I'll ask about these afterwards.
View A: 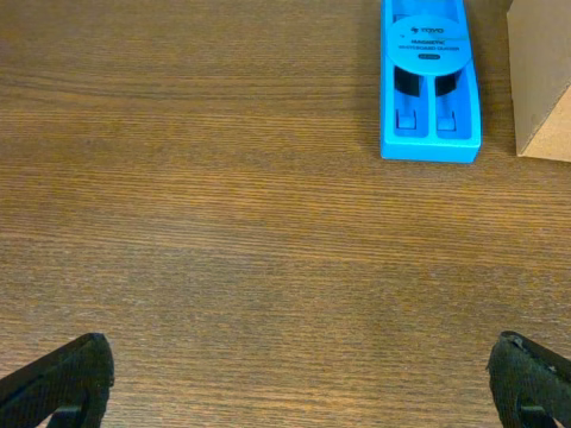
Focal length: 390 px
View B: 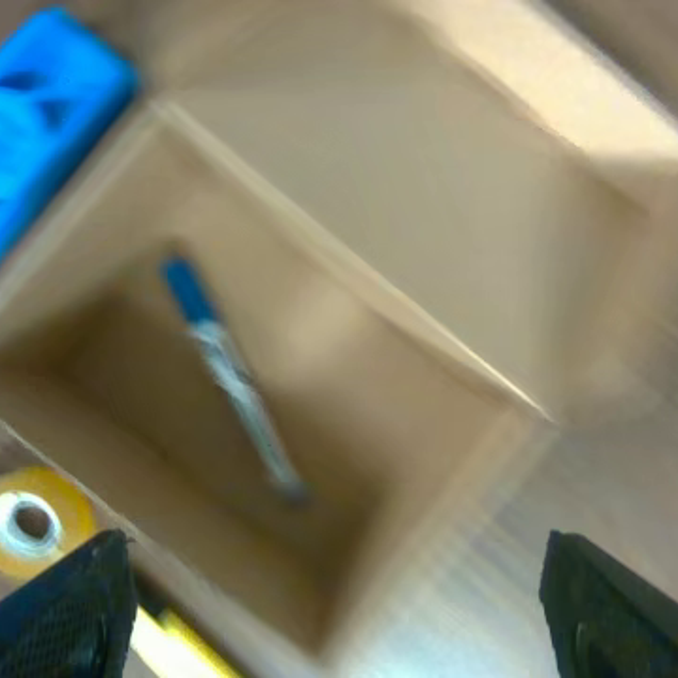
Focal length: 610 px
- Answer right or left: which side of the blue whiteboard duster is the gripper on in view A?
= left
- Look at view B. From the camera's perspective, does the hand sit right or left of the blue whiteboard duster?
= right
